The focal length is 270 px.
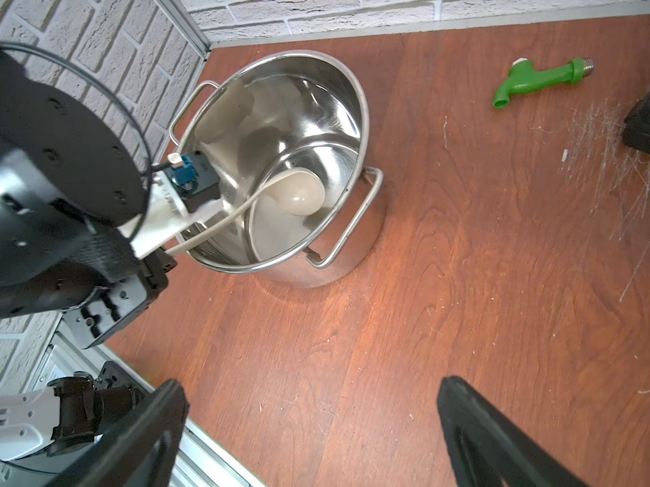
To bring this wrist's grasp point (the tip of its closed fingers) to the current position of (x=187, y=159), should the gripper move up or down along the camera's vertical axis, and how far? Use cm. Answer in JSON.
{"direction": "up", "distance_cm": 10.7}

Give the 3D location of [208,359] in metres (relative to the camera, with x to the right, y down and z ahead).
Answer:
(-0.194, 0.179, 0.450)

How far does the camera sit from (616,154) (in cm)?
33.7

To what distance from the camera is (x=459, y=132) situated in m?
0.411

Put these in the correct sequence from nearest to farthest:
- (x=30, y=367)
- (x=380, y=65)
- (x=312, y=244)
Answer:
(x=312, y=244), (x=380, y=65), (x=30, y=367)

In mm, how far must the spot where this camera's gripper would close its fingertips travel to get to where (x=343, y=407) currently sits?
306

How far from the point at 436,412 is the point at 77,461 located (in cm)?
35.2

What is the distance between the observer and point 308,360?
0.394 m

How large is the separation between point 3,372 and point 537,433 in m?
0.941

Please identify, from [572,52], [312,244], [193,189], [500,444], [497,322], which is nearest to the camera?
[500,444]

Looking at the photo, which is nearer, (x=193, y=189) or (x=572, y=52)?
(x=193, y=189)

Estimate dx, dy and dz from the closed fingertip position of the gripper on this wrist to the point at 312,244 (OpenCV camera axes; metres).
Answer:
(-0.010, -0.049, 0.178)

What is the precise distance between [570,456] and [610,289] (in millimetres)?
165

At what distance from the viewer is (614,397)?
28.3 centimetres

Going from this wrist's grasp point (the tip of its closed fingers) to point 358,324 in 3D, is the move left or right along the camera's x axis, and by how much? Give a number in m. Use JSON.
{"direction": "right", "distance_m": 0.048}

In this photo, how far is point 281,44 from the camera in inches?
24.40

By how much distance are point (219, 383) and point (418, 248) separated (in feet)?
1.181

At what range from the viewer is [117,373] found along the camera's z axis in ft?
1.615

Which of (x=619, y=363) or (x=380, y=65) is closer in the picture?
(x=619, y=363)

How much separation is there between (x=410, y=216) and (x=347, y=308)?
6.02 inches

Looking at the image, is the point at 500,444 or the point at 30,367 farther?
the point at 30,367

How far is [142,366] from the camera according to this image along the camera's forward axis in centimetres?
48.9

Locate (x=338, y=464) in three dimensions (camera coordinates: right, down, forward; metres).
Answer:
(0.016, 0.257, 0.346)

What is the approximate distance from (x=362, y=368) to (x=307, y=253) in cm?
18.2

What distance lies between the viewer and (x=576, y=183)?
343 mm

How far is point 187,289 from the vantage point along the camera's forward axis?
0.506 m

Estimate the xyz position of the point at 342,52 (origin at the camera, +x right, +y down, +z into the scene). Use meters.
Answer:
(0.033, -0.353, 0.536)
